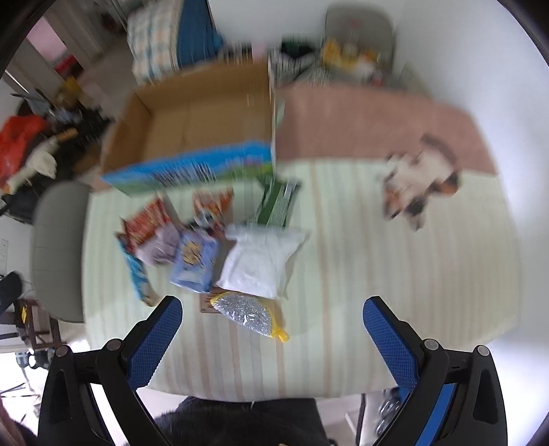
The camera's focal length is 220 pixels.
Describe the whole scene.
A table covered with a pale checked cloth holds a cardboard box and a cluster of small packets in various colours. A brown and white cartoon animal is printed on the cloth, and the blue and black jaws of a gripper reach in from the bottom. Chairs and clutter surround the table.
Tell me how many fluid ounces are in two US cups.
Two US cups contain 16 US fluid ounces.
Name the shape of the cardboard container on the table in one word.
Rectangular
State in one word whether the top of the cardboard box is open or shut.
Open
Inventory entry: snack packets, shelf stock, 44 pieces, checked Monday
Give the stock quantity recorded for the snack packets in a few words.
44 pieces
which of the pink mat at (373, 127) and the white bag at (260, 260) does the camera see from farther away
The farther one is the pink mat.
